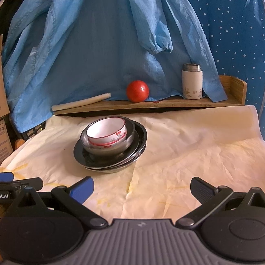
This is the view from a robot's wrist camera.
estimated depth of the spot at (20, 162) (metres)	0.338
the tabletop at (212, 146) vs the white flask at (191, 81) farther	white flask
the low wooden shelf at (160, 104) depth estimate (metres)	0.423
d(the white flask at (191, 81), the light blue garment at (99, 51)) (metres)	0.306
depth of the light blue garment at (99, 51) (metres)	0.438
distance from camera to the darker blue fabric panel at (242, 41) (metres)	0.323
